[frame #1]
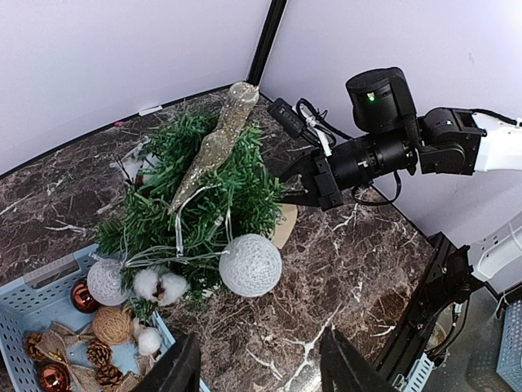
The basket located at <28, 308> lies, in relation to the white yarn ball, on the left side of it in the image.
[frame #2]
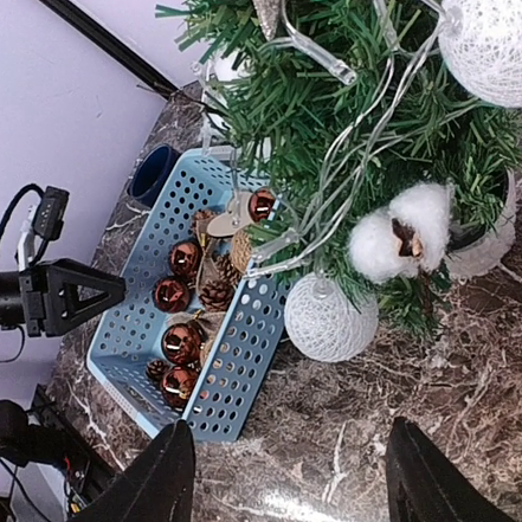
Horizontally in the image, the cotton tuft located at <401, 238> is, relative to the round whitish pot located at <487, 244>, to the left.
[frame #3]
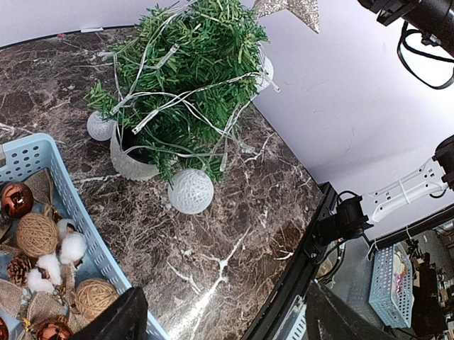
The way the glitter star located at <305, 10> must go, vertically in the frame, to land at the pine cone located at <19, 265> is down.
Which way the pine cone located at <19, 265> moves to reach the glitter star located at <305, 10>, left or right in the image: right.
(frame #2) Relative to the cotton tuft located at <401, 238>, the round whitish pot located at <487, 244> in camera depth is farther.
